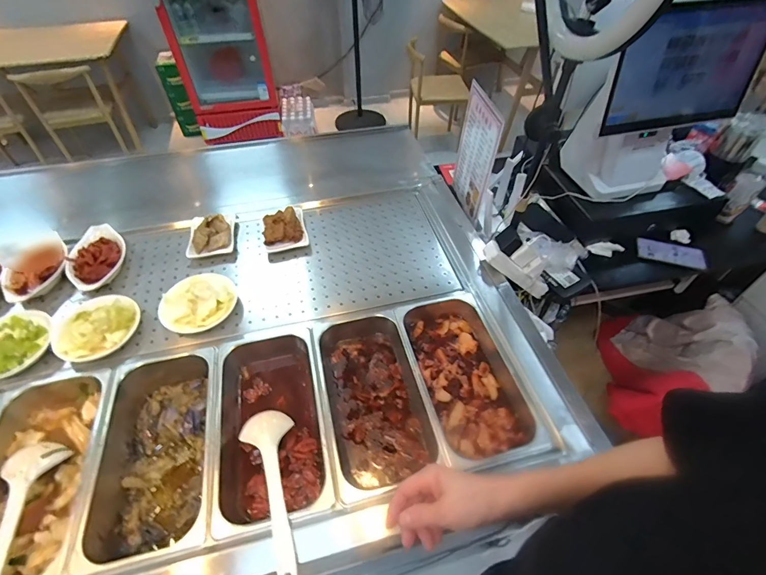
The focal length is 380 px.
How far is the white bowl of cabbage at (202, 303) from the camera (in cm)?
75.6
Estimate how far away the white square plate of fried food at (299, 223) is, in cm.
89.3
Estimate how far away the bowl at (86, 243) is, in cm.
83.2
